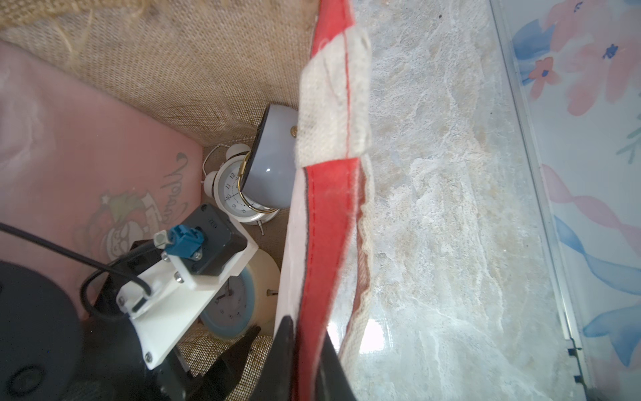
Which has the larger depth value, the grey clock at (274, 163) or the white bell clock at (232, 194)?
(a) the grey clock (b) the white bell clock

b

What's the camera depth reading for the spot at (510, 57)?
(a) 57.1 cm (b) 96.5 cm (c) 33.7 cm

c

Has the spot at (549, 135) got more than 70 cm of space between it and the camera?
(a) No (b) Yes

a

